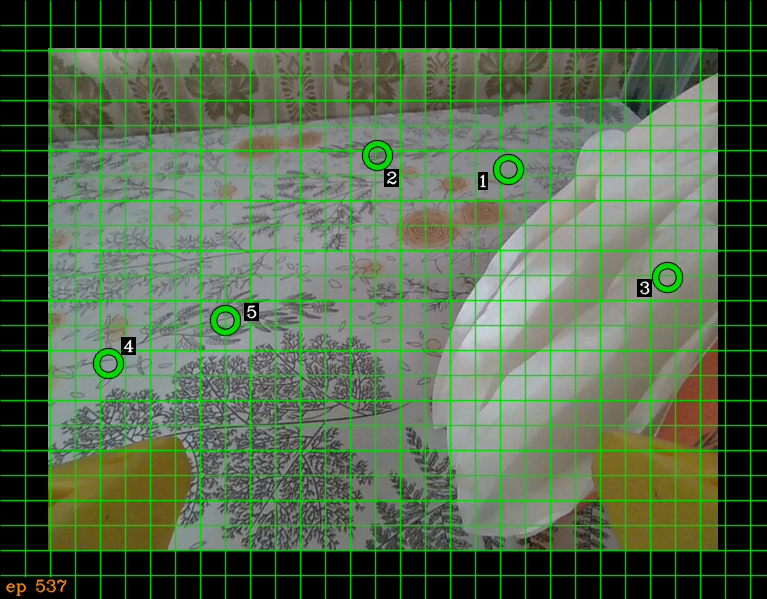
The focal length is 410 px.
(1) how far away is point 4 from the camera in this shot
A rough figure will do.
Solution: 211 millimeters
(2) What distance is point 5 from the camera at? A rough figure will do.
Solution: 227 millimeters
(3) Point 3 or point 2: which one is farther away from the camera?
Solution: Point 2
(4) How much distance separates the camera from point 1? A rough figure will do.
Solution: 316 millimeters
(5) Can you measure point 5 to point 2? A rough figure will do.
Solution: 189 millimeters
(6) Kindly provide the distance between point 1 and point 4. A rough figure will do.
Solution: 294 millimeters
